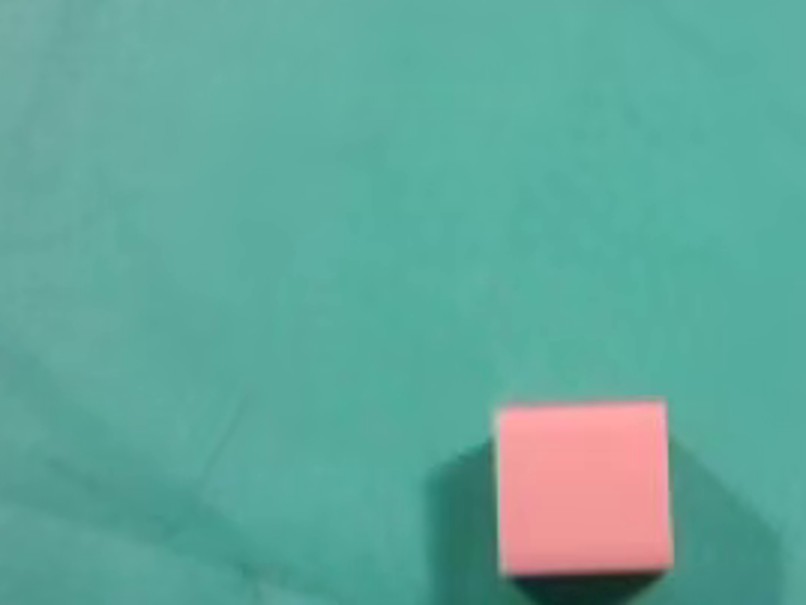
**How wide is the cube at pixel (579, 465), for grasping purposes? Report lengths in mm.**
30mm

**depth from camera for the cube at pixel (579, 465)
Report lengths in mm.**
261mm

